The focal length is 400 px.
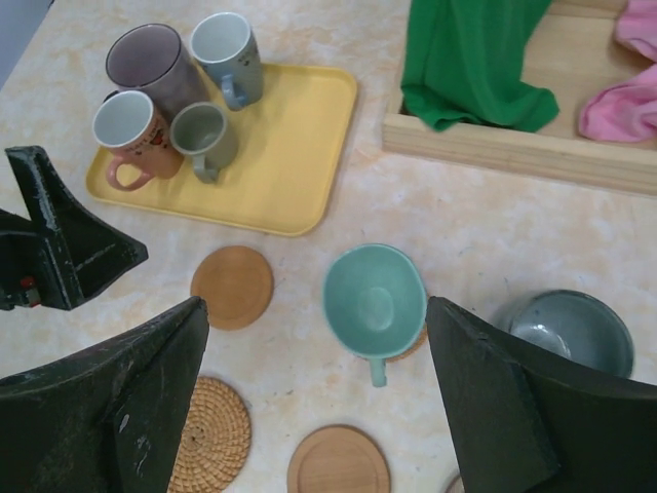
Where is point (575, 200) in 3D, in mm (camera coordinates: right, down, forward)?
(247, -49, 398)

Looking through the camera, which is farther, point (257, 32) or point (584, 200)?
point (257, 32)

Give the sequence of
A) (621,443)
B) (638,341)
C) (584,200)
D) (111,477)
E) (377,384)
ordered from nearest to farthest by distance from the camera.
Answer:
(621,443)
(111,477)
(377,384)
(638,341)
(584,200)

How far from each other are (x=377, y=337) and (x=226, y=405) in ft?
0.516

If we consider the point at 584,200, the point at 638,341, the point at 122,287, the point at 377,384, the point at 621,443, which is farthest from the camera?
the point at 122,287

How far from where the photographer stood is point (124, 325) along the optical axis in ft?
1.412

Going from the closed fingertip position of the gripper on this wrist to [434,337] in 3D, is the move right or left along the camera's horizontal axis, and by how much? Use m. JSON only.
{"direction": "right", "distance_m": 0.041}

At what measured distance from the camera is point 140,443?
0.094 m

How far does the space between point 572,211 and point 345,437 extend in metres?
0.308

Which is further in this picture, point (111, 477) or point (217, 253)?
point (217, 253)

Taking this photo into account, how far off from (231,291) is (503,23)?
0.344m

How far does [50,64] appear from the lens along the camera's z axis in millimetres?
591

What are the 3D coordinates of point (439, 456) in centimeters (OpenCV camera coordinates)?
(9.6, 17.7, 34.2)

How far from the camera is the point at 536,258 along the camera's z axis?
1.264ft

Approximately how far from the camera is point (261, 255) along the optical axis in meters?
0.427

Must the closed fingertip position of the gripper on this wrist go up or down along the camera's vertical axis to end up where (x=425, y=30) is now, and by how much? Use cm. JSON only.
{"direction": "up", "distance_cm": 19.2}

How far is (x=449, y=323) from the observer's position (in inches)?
4.96

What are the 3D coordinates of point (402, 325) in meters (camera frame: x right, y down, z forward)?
(0.066, 0.066, 0.355)

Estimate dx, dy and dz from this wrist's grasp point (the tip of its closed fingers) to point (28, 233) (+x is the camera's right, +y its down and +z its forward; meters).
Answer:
(-0.176, -0.030, 0.089)

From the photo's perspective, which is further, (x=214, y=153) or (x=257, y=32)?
(x=257, y=32)

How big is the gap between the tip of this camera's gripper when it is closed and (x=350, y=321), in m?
0.223

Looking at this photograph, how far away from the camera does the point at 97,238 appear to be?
0.911 ft

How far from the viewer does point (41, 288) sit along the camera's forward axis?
25.3 centimetres

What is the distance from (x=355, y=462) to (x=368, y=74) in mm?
425

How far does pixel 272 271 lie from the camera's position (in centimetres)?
42.4

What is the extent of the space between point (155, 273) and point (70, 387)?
404 mm

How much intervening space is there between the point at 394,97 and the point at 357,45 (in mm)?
145
